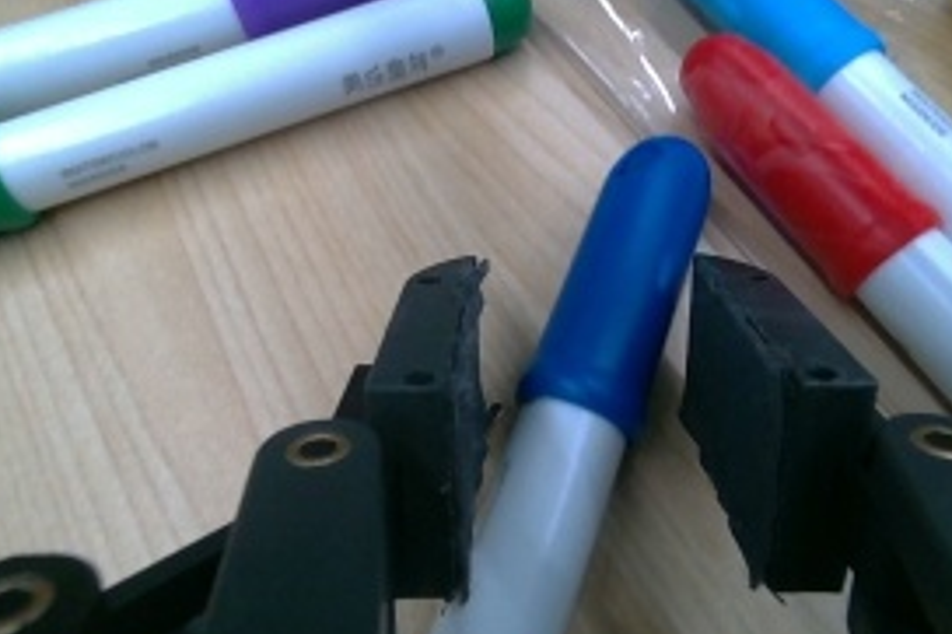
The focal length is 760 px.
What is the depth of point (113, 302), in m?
0.118
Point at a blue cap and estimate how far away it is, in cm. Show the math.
Pixel: (600, 348)
Edge pixels: (576, 261), (676, 294)
Apparent size = √((676 - 576)² + (294 - 261)²) = 105 px
Physical size ≈ 1.3 cm
Distance = focal length · physical size / apparent size = 760 · 1.3 / 105 = 9.4 cm
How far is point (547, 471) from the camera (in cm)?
8.2
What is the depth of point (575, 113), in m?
0.135
